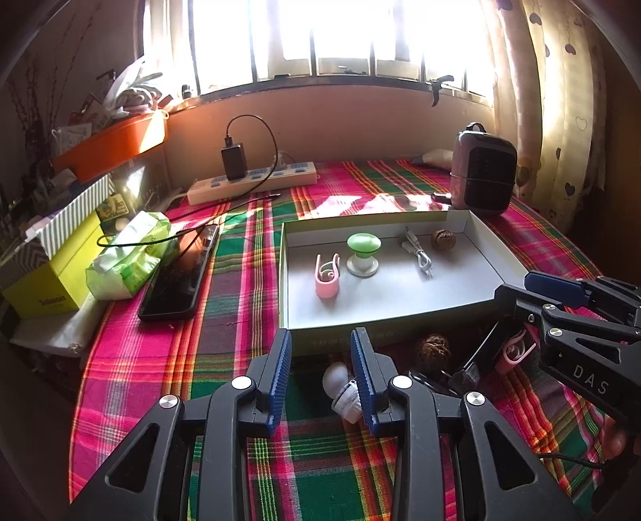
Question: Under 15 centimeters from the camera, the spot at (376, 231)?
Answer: No

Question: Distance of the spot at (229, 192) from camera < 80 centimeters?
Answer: Yes

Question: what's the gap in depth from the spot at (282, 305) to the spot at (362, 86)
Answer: 26.5 centimeters

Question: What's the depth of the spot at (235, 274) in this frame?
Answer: 26.0 centimeters

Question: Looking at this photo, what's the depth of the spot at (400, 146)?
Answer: 54.7 centimeters

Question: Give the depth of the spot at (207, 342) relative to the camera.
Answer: 19.4 centimeters

